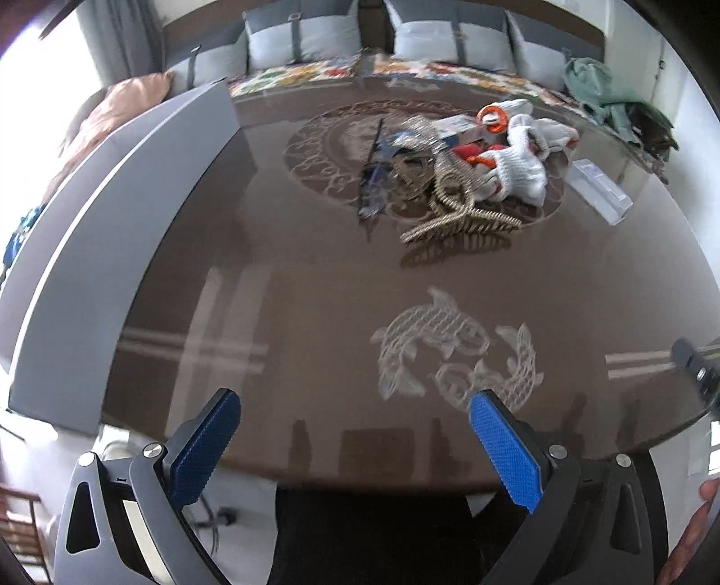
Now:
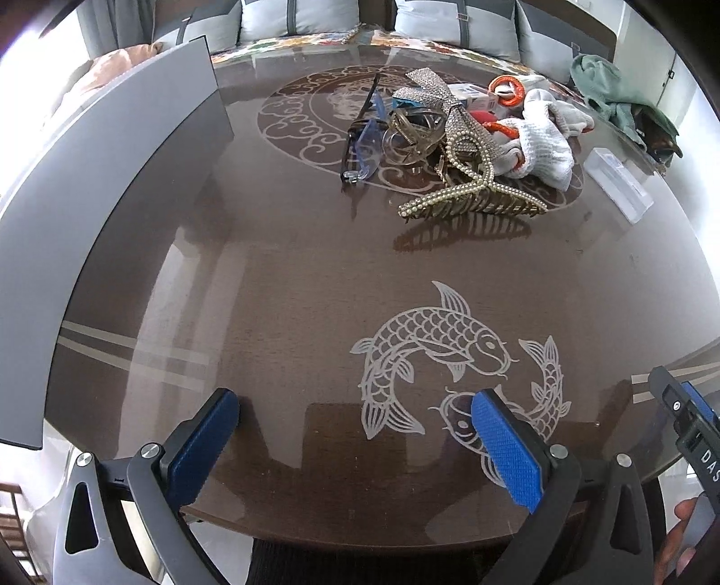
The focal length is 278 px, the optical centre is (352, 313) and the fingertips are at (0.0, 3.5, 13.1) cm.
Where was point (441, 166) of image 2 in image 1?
[434, 199]
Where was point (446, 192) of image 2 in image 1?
[436, 221]
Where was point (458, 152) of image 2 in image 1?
[445, 188]
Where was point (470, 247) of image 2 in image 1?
[460, 260]
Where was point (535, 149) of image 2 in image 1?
[511, 175]
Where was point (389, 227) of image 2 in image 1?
[396, 248]
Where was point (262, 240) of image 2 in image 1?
[296, 259]
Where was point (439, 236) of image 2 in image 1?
[435, 253]
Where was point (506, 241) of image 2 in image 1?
[490, 253]
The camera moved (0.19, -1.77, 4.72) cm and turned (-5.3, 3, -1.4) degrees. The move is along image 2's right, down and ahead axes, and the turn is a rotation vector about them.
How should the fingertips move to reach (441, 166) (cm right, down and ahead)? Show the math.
Match in image 1: (434, 199)
Lens distortion: too large to triangulate
Depth by eye ≈ 16.1 cm
Right of the camera ≈ 6.0 cm
Down from the camera ≈ -9.8 cm
Offset = (right, down, depth) − fingertips = (6.0, -9.8, 16.1) − (0.0, 3.5, 13.1) = (6.0, -13.3, 3.0) cm
Between the fingers? no
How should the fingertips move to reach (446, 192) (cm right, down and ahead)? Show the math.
Match in image 1: (436, 221)
Lens distortion: too large to triangulate
Depth by eye ≈ 13.0 cm
Right of the camera ≈ 4.9 cm
Down from the camera ≈ -6.3 cm
Offset = (right, down, depth) − fingertips = (4.9, -6.3, 13.0) − (0.0, 3.5, 13.1) = (4.9, -9.8, -0.1) cm
Between the fingers? no
